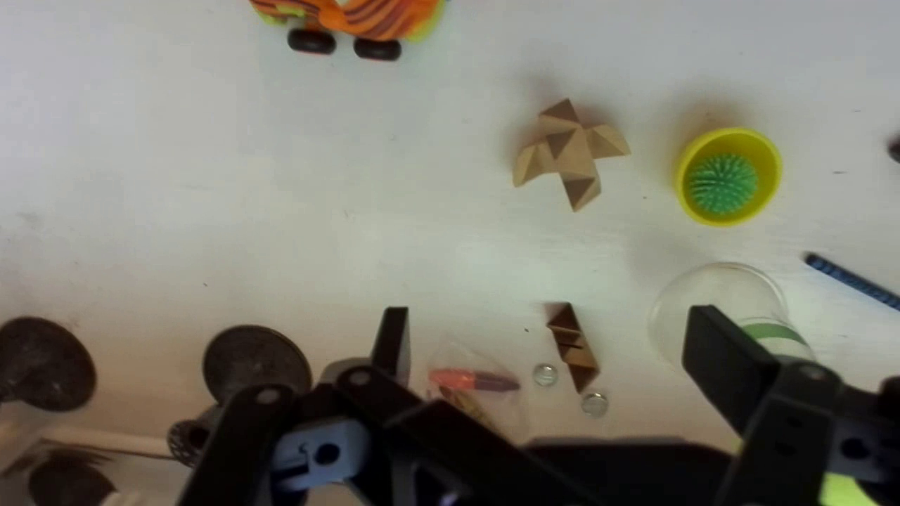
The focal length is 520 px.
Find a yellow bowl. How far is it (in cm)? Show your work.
Position in the image: (764, 171)
Opposite edges: (728, 128), (728, 225)
Size in the image = 225 - 128 = 97 px
Physical size ≈ 6.0 cm
Distance = focal length × physical size / size in the image = 520 × 6.0 / 97 = 32.2 cm
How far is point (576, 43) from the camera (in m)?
0.33
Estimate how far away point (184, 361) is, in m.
0.45
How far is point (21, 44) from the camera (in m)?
0.38
